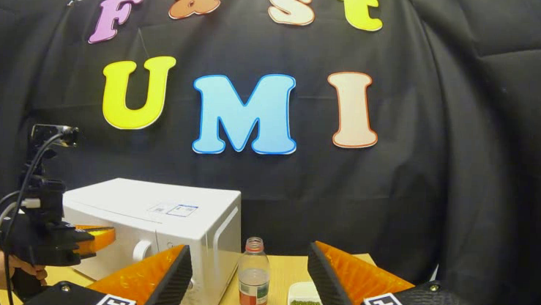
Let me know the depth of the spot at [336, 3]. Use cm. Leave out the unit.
81

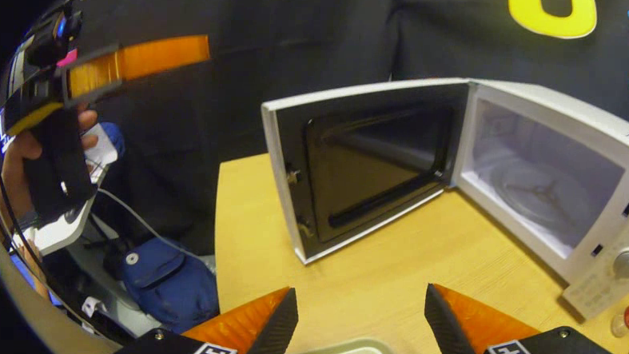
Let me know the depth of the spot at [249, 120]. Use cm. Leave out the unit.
118

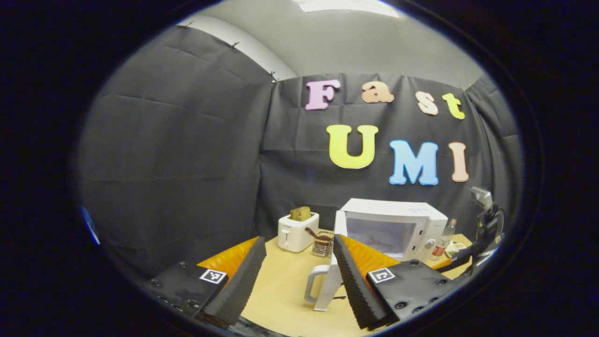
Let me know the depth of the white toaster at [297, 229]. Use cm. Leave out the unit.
59

